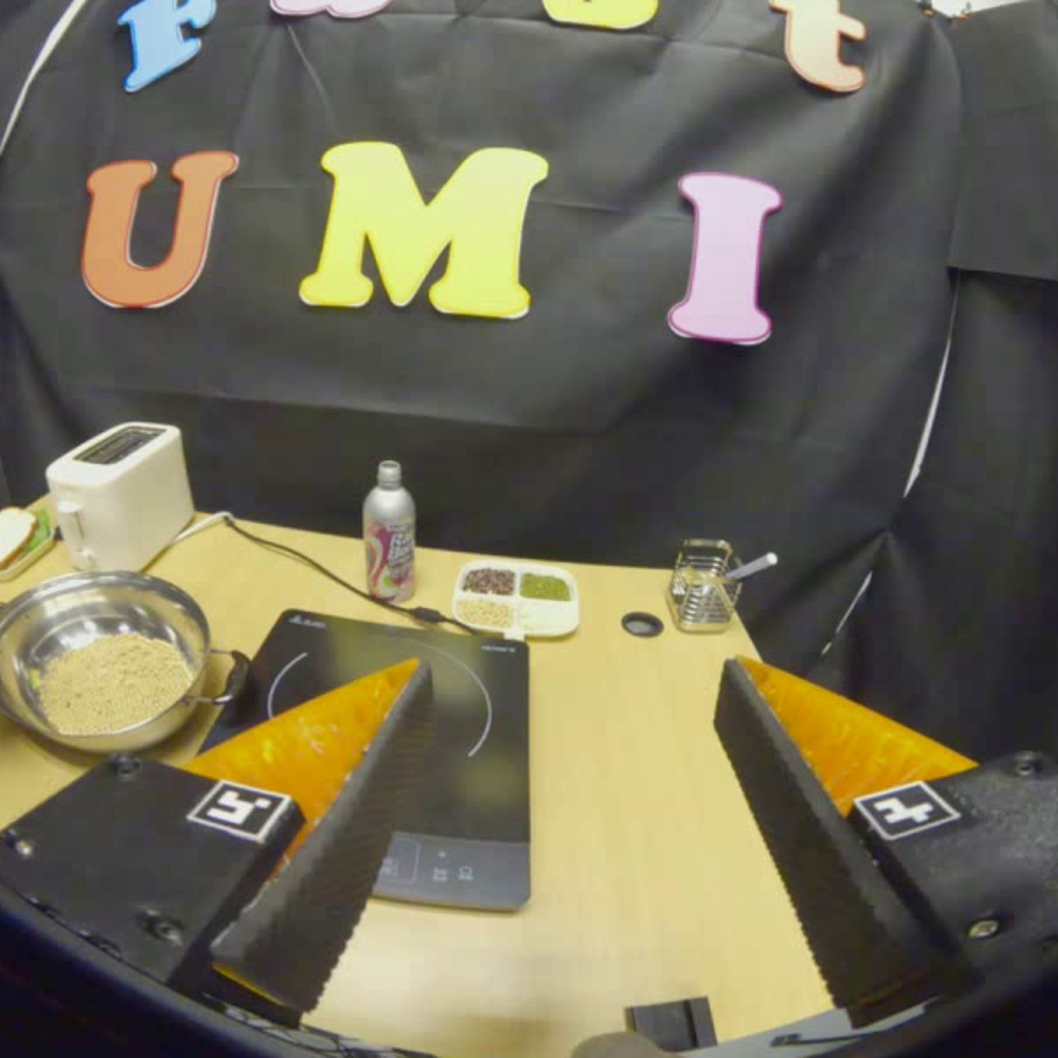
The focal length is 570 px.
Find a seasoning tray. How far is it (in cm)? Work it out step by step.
Pixel: (515, 598)
Edge pixels: (453, 594), (581, 605)
Apparent size = sqrt((581 - 453)^2 + (605 - 594)^2) = 128 px
Physical size ≈ 16.4 cm
Distance from the camera = focal length * physical size / apparent size = 570 * 16.4 / 128 = 73.0 cm
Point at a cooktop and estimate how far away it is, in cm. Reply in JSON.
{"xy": [482, 672], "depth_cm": 51.2}
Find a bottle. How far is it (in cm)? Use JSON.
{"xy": [387, 531], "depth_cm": 63.6}
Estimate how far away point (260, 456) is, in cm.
84.9
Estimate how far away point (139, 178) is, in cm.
64.9
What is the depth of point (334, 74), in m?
0.660
